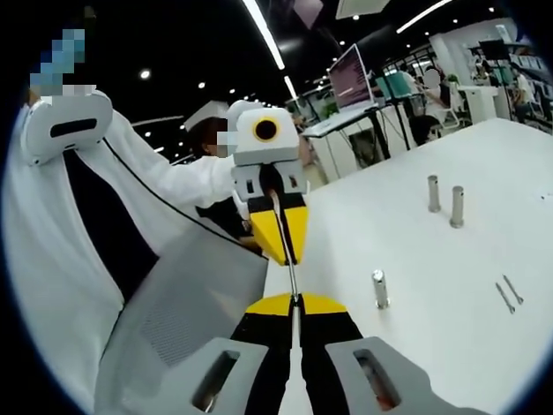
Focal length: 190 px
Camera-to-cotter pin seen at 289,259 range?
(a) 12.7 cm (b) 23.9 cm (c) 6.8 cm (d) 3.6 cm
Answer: a
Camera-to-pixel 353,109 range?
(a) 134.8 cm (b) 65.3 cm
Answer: b
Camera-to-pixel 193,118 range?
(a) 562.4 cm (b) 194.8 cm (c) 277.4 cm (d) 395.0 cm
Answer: d
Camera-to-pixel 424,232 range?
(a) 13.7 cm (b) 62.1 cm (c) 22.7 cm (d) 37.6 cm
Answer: c
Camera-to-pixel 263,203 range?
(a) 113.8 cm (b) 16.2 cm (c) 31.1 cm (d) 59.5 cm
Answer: b
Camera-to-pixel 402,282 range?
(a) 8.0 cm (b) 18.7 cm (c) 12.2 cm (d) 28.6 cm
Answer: b
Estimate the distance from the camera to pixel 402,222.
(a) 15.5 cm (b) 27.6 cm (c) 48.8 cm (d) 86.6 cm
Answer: b
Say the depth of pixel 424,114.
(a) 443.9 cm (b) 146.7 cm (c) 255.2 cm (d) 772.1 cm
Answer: b
